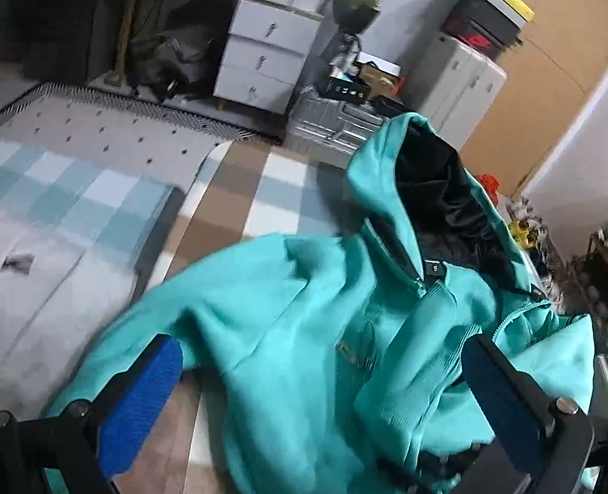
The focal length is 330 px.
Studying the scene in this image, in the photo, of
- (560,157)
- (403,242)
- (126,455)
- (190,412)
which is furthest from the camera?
(560,157)

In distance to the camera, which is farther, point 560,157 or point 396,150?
point 560,157

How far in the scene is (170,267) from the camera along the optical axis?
0.296m

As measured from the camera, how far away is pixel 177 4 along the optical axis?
47.93 inches

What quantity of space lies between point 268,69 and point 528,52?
143.3cm

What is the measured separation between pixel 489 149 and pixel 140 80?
1978 millimetres

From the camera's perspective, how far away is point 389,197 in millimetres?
391

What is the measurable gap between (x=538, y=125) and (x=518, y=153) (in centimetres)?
23.9

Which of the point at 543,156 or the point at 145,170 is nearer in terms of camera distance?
the point at 145,170

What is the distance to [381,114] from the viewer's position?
1.066 metres

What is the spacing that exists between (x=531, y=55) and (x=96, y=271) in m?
2.072

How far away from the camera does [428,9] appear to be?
122.0 centimetres

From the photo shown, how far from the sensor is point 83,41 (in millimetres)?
1001

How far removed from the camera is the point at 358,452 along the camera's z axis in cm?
21.1

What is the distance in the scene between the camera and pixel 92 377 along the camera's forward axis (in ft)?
0.536

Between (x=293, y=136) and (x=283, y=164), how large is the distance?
27.40 inches

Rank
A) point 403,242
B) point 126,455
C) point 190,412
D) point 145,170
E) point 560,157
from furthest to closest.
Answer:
1. point 560,157
2. point 145,170
3. point 403,242
4. point 190,412
5. point 126,455

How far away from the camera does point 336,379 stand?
25.2 cm

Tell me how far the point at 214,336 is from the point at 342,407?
11.5 centimetres

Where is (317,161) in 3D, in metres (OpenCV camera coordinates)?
(0.021, -0.134, 0.504)

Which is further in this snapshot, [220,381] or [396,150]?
[396,150]

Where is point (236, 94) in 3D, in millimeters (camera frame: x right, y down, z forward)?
(-292, -636, 1257)

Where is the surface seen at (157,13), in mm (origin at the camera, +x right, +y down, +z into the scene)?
(-763, -1168, 1228)
